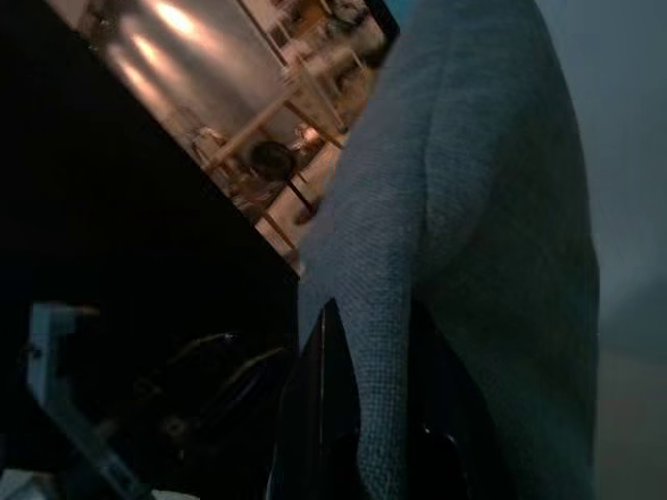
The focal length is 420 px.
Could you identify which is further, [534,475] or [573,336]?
[573,336]

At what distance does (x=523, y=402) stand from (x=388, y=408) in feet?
0.183

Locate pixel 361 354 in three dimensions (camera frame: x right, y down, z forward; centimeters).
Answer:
(0.5, 1.9, 7.4)

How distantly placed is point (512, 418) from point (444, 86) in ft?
0.296

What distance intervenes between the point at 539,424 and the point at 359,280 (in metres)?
0.063

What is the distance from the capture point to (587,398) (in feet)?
0.425

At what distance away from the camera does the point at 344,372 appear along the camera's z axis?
7.2cm

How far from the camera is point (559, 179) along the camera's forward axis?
0.137 metres

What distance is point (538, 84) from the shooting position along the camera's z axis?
0.131 meters

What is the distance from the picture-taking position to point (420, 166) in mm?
101

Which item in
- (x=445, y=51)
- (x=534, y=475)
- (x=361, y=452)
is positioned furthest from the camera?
(x=445, y=51)

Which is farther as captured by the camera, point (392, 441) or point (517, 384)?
point (517, 384)

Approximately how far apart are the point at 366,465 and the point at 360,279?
34 mm

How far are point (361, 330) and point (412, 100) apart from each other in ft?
0.250

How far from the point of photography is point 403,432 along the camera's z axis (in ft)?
0.218

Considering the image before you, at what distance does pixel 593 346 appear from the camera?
5.60 inches

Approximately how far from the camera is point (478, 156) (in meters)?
0.105

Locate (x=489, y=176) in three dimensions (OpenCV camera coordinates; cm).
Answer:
(3.9, -1.7, 10.5)

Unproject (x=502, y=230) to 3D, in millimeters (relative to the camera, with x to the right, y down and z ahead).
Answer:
(46, -4, 116)

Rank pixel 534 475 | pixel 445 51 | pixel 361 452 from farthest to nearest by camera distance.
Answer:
pixel 445 51, pixel 534 475, pixel 361 452

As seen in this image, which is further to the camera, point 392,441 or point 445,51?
point 445,51

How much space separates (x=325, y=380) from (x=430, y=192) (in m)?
0.049

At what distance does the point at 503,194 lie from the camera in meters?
0.115
